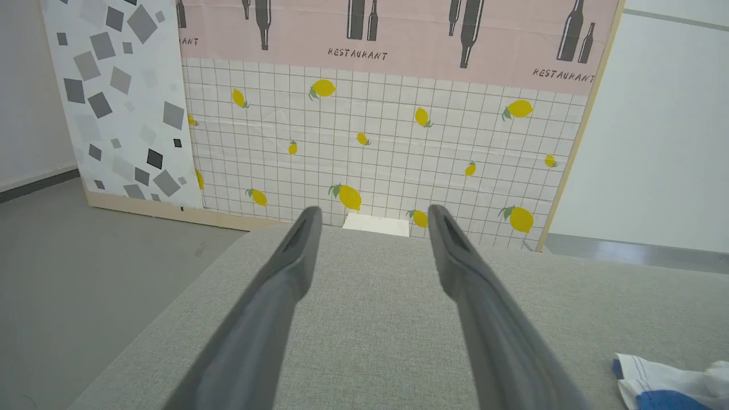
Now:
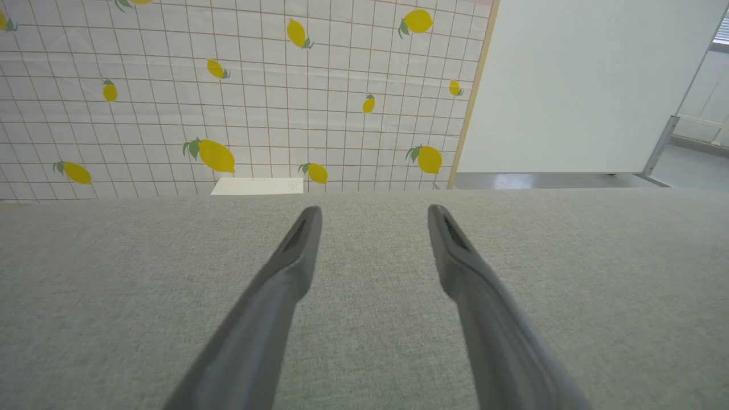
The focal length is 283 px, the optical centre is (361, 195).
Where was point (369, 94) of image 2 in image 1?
[471, 162]
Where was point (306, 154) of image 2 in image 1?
[414, 202]
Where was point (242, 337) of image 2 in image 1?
on the gripper
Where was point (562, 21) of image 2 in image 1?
[670, 101]
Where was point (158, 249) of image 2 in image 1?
[365, 255]
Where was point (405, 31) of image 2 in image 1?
[508, 115]
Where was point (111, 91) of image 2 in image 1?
[293, 148]
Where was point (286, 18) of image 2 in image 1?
[415, 107]
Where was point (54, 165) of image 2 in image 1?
[247, 190]
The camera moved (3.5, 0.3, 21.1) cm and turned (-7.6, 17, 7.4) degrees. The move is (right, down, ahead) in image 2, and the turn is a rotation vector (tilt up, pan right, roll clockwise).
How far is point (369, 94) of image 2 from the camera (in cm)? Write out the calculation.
Same point in image 1: (471, 162)
Lens distortion: small
With the camera's turn undone = (471, 162) rotated by (7.6, -17, -7.4) degrees = (376, 118)
Shift in y = 118 - 94 = 24 px
Pixels from centre = 118 - 195 = -77 px
Depth = (focal length · move down - pixels from centre · move ahead) / shift = (283 · 0.3 - (-77) · 21.1) / 24 = (84.9 - (-1624.7)) / 24 = 1709.6 / 24 = 71.2 cm
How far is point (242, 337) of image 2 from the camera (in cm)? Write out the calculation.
Same point in image 1: it moves with the camera, so can't triangulate
Depth by eye ≈ 6.2 cm
